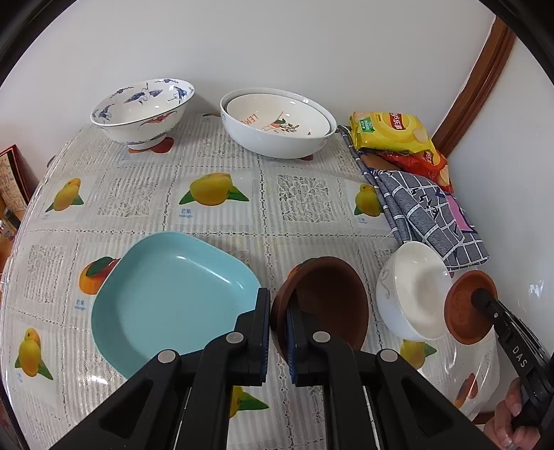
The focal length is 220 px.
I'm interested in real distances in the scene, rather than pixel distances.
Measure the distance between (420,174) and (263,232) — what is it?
1.260 feet

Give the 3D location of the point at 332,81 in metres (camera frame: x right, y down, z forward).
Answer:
(0.119, -0.313, 0.392)

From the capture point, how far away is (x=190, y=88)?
297 mm

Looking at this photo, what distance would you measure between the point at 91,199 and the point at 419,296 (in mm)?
481

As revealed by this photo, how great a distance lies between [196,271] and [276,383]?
13.4 centimetres

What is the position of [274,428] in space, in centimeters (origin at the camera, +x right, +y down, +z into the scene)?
(-0.2, 18.8, 13.8)

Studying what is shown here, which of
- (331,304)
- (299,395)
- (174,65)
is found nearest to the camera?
(331,304)

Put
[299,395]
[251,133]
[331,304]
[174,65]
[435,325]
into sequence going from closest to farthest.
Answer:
[331,304] < [299,395] < [435,325] < [251,133] < [174,65]

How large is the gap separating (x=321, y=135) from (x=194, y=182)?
224mm

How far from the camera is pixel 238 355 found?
2.68 inches

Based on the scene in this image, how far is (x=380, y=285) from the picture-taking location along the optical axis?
0.696ft

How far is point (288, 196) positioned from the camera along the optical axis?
303mm

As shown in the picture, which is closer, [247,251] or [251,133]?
[247,251]

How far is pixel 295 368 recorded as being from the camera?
0.065 metres

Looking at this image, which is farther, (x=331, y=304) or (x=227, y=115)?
(x=227, y=115)

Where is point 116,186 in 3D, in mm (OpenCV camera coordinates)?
(-228, -59, 249)

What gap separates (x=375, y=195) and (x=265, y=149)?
19.8cm

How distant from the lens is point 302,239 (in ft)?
0.877

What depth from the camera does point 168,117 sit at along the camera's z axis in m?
0.258

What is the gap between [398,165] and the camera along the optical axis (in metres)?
0.422

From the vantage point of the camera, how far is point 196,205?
0.258 meters

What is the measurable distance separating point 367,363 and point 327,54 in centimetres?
49.0

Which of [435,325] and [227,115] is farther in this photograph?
[227,115]
